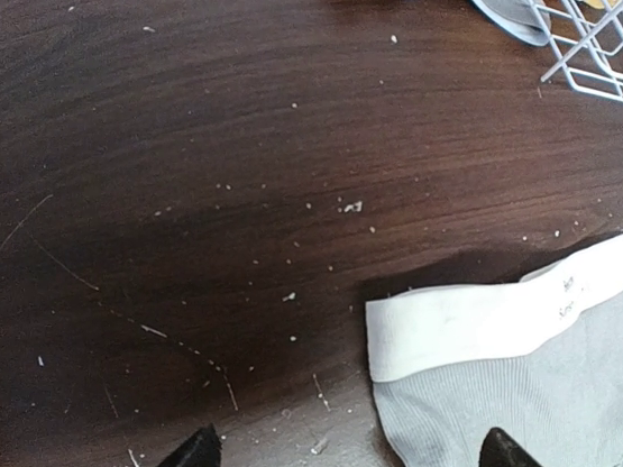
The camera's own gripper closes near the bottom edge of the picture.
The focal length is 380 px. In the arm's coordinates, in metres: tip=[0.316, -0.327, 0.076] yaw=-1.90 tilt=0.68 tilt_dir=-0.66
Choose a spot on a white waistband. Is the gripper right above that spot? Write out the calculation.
White waistband: at (428, 328)
Where the gripper would land: (312, 407)
Error right in the picture ≈ 0.053 m
Error up in the picture ≈ 0.035 m
Picture right, in the arm's axes = (cos(yaw), sin(yaw)) = (cos(-1.90), sin(-1.90)) = (-0.323, -0.946)
Picture up, in the arm's axes = (-sin(yaw), cos(yaw)) = (0.946, -0.323)
Move = error right × picture right + error up × picture up = 0.053 × (-0.323, -0.946) + 0.035 × (0.946, -0.323) = (0.016, -0.061) m
Goal = tip + move = (0.316, -0.327) + (0.016, -0.061) = (0.332, -0.388) m
Distance to move = √(0.016² + (-0.061)²) = 0.063 m
Lined up (within 0.02 m)? 0.063 ≥ 0.02, so no
